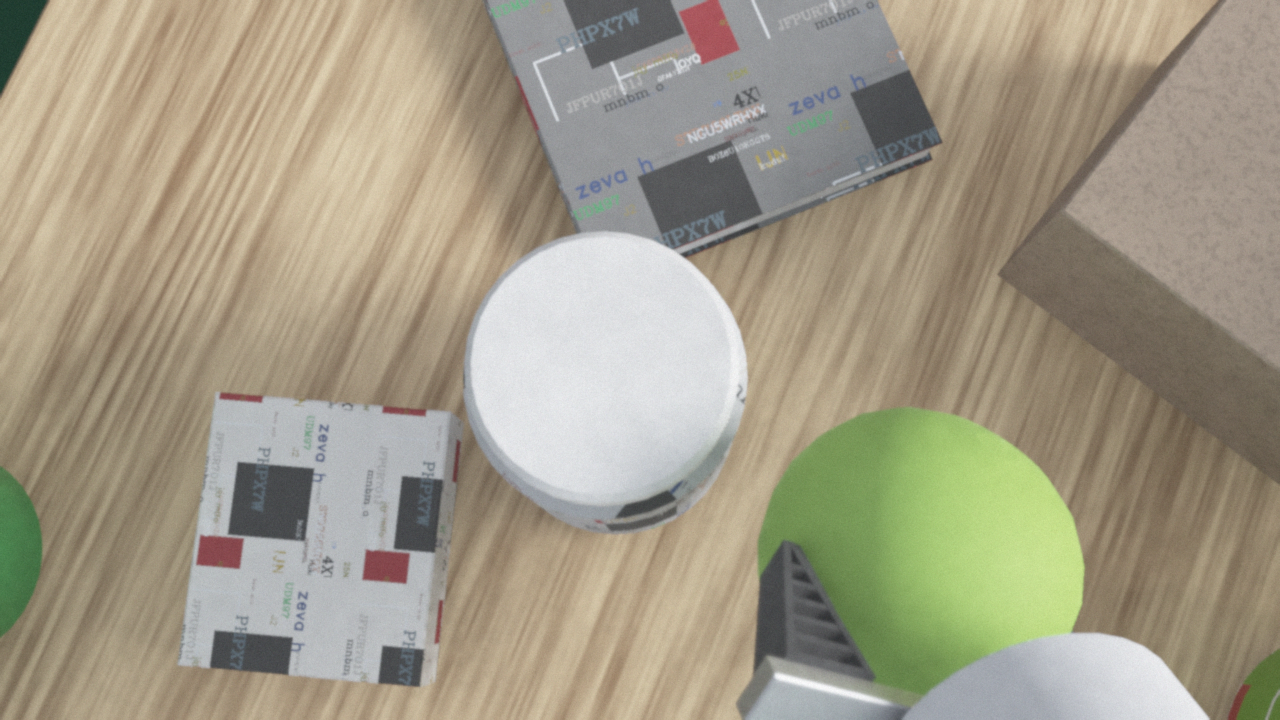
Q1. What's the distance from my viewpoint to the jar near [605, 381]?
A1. 34.9 cm

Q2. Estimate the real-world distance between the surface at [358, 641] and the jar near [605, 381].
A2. 12.9 cm

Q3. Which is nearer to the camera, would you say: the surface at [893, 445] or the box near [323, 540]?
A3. The surface at [893, 445]

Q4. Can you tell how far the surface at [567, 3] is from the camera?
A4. 46.3 cm

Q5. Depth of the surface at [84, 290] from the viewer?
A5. 46.9 cm

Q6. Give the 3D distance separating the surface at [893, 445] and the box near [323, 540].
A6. 19.2 cm

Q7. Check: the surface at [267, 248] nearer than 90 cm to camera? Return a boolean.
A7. True

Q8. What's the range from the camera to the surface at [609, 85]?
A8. 45.8 cm

